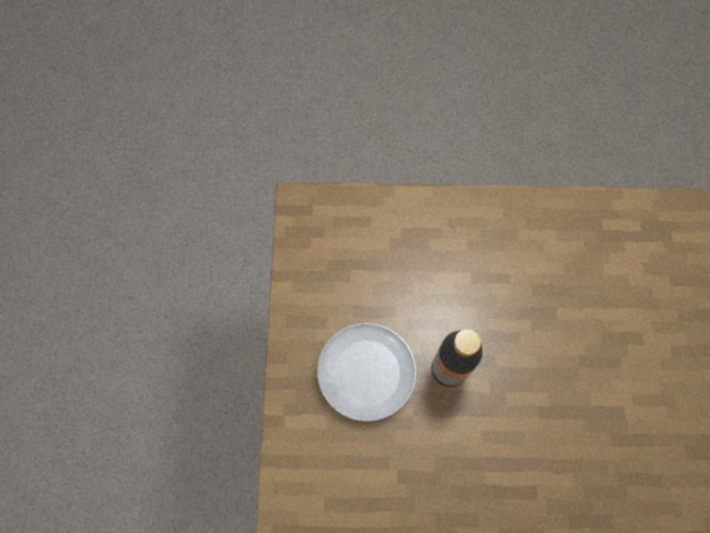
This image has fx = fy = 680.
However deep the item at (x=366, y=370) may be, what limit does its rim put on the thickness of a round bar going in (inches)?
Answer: 5 in
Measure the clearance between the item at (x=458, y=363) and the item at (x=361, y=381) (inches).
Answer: 1 in
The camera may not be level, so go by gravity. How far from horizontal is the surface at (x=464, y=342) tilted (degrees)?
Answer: 0 degrees
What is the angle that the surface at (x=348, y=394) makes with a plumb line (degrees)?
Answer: 88 degrees
